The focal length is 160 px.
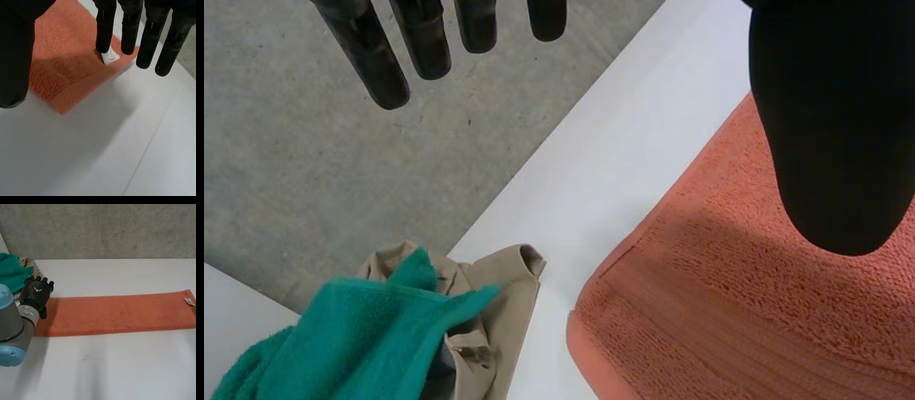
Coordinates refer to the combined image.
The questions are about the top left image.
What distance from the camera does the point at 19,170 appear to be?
0.326ft

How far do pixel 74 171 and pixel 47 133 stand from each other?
34 millimetres

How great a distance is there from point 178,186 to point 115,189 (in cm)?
9.1

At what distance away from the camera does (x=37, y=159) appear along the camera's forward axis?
109 mm

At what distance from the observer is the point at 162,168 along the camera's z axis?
0.17 m

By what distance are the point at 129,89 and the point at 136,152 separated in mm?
94

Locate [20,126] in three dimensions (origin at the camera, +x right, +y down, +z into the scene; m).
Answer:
(-0.055, 0.020, 0.114)

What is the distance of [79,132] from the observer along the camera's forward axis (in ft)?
0.46

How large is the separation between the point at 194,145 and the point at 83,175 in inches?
8.12

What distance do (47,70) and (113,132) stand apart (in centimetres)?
9.0

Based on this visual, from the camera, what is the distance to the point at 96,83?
188mm

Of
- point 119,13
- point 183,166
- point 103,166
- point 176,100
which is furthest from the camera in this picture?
point 119,13

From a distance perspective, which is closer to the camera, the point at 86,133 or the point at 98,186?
the point at 98,186

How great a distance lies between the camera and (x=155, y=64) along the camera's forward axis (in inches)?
14.31

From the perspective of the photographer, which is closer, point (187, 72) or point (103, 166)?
point (103, 166)

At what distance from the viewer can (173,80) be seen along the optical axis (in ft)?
1.24

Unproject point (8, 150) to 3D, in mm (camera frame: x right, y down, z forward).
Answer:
(-56, 33, 101)

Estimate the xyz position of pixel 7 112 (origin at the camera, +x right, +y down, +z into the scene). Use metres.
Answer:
(-0.064, 0.010, 0.114)

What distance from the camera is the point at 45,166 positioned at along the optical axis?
0.11 metres

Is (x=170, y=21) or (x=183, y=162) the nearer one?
(x=183, y=162)

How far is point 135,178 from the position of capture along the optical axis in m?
0.15

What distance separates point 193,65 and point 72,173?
56.5cm

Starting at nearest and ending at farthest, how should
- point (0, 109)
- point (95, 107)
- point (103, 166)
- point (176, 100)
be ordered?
1. point (0, 109)
2. point (103, 166)
3. point (95, 107)
4. point (176, 100)
